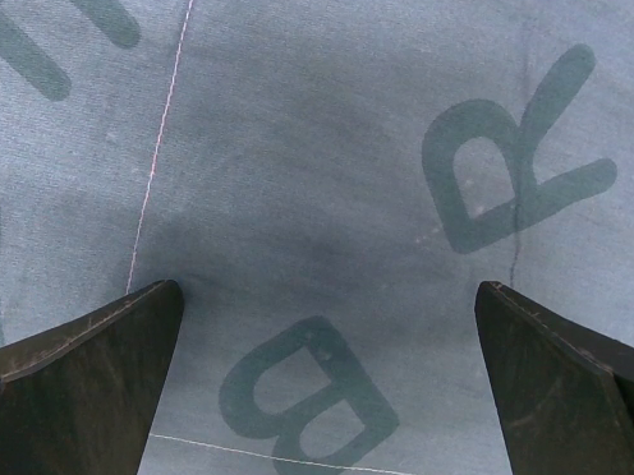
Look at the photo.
The camera depth at the point at (347, 143) is 0.140 meters.
The additional distance from the camera to the point at (417, 204), beyond the point at (32, 430), is 0.064 meters.
From the point at (393, 175) to the point at (347, 143) it is 0.016 meters.
The distance from the camera to the point at (561, 127) is 0.142 meters.
From the viewpoint of this photo, the point at (393, 175) is 0.144 meters away.
